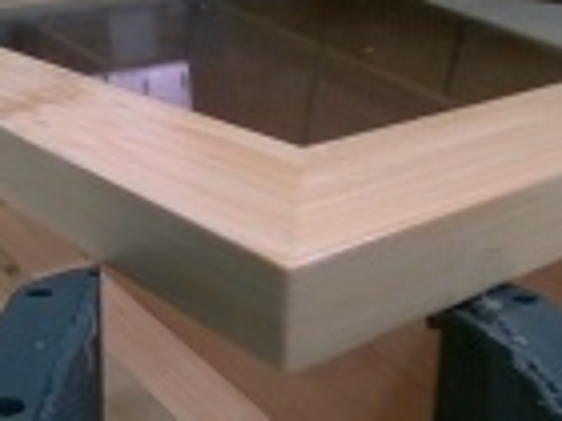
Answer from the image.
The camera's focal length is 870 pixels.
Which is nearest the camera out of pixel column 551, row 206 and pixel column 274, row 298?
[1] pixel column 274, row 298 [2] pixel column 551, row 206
[1] pixel column 274, row 298
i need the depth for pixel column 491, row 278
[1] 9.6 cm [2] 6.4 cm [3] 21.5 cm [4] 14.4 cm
[1] 9.6 cm
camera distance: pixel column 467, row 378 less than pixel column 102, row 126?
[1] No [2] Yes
[2] Yes
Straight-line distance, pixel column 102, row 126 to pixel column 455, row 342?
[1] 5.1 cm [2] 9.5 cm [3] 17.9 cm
[1] 5.1 cm
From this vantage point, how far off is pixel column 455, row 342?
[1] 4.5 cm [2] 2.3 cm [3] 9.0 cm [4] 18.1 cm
[3] 9.0 cm
